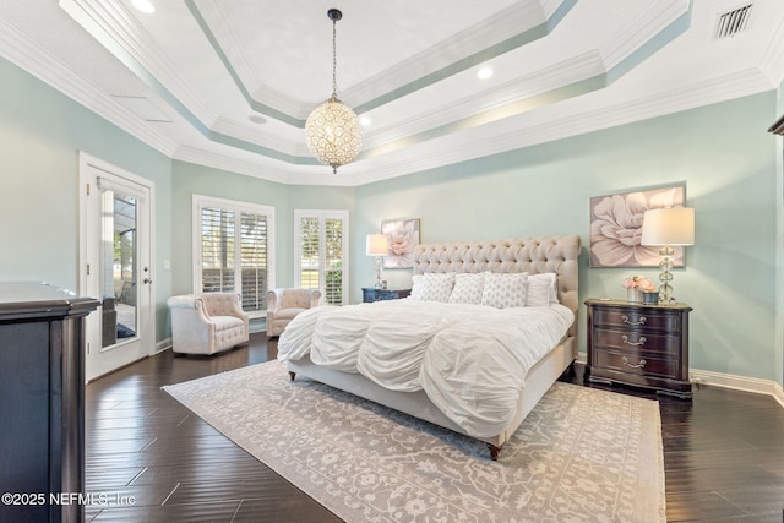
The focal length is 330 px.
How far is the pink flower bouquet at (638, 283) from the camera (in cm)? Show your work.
Edge pixels: (623, 282), (657, 291)
Physical size ≈ 34.8 cm
Apparent size = √((657 − 623)² + (291 − 282)²) = 35 px
Distance = focal length × physical size ÷ apparent size = 330 × 34.8 ÷ 35 = 328.1 cm
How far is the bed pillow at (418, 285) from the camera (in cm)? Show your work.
Edge pixels: (419, 274), (415, 299)
Physical size ≈ 35.5 cm
Apparent size = √((419 − 415)² + (299 − 274)²) = 25 px
Distance = focal length × physical size ÷ apparent size = 330 × 35.5 ÷ 25 = 468.6 cm
